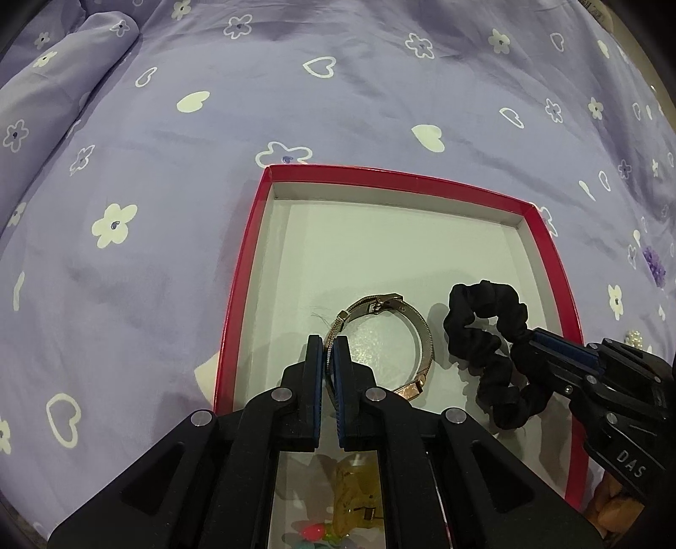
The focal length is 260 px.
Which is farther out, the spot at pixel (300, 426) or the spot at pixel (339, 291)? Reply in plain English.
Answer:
The spot at pixel (339, 291) is more distant.
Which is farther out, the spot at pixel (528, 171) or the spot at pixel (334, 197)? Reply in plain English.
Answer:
The spot at pixel (528, 171) is more distant.
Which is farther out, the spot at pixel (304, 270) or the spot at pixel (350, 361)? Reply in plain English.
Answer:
The spot at pixel (304, 270) is more distant.
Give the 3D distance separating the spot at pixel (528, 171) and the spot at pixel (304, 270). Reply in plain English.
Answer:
Roughly 26.2 cm in a straight line.
